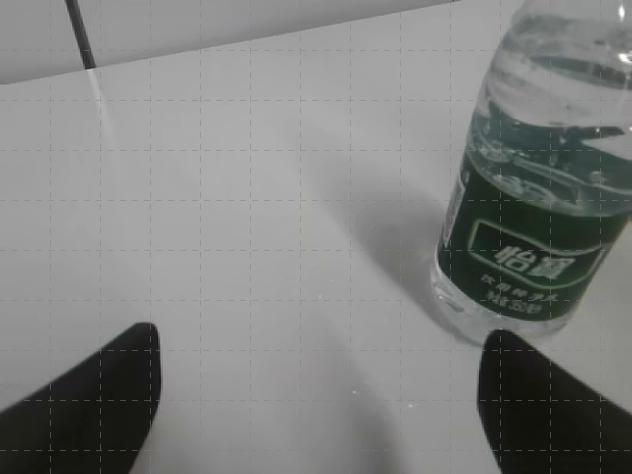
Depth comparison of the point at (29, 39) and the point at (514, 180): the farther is the point at (29, 39).
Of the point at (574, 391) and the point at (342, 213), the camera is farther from the point at (342, 213).
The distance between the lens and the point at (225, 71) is 14.1 inches.
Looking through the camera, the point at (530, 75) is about 5.1 inches away.
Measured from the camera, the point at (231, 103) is 12.7 inches away.
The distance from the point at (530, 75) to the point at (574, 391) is 3.2 inches.
